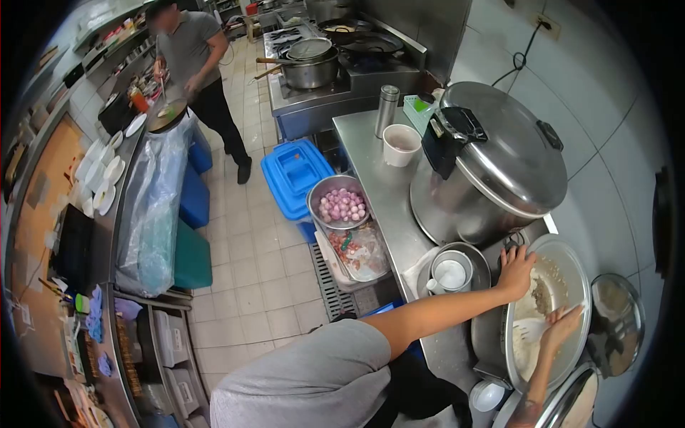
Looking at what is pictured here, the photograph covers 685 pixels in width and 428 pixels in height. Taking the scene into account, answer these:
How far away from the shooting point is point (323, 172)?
1108 millimetres

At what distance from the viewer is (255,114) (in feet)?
7.313

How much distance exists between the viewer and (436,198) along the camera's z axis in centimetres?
58.5

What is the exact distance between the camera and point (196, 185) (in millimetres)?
1582

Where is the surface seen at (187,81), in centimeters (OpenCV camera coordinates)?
(-91.8, -88.4, 92.4)

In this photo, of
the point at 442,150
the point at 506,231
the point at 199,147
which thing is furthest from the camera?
the point at 199,147

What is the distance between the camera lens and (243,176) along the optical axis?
5.855 ft

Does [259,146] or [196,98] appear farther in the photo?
[259,146]

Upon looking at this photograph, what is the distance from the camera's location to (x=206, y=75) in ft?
3.092

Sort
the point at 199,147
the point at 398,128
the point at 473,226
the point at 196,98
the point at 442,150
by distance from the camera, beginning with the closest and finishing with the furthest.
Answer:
the point at 442,150, the point at 473,226, the point at 398,128, the point at 196,98, the point at 199,147

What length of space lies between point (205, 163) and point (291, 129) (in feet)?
3.944

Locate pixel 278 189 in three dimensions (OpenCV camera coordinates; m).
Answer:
(-0.275, -0.164, 1.053)

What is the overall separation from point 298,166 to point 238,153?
0.974m

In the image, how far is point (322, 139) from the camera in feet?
4.789

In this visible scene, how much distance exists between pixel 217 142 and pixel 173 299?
1.660 metres

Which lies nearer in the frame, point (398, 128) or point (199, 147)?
point (398, 128)

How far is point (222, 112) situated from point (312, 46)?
37.31 inches

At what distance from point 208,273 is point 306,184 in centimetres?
113.1

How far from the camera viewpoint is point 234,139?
63.66 inches

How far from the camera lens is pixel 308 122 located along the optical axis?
1.247m

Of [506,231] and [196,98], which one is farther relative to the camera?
[196,98]

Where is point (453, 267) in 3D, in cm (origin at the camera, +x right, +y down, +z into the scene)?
(32.7, 12.4, 53.3)

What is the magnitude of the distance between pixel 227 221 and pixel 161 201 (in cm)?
67.5
